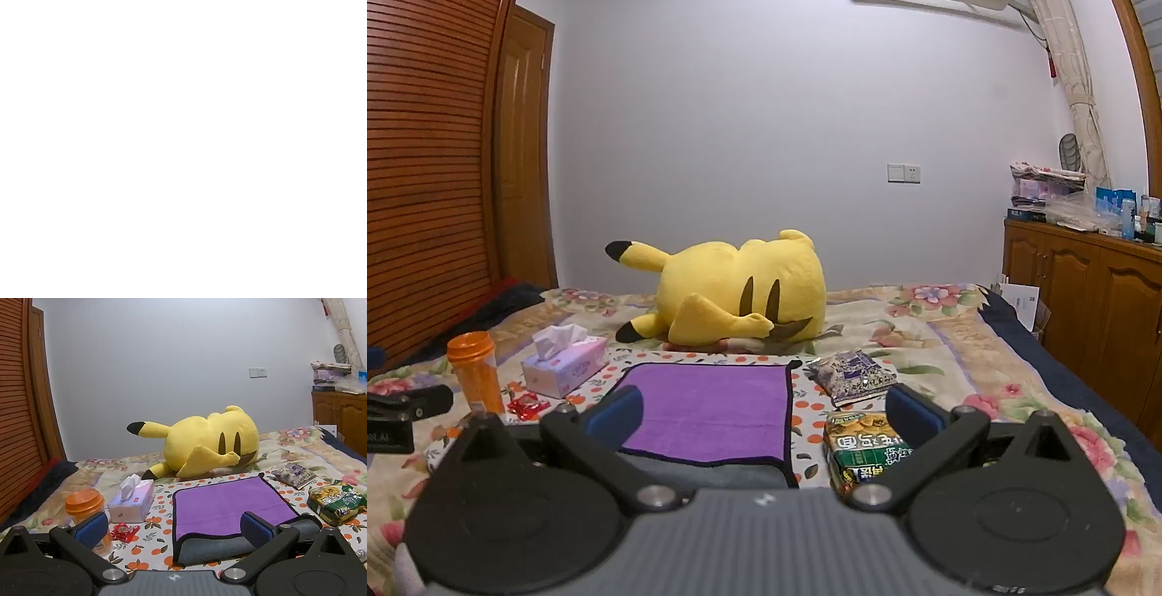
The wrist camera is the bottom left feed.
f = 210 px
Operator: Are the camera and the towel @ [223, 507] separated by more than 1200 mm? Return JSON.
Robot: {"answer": false}
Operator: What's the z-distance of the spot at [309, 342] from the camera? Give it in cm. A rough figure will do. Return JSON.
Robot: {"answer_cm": 169}
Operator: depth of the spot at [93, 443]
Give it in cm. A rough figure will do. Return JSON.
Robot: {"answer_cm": 193}
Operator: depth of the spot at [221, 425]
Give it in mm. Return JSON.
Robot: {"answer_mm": 814}
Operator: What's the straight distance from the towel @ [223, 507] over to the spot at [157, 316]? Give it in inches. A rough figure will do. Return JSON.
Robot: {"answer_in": 72}
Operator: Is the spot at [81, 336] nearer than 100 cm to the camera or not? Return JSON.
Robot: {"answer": false}
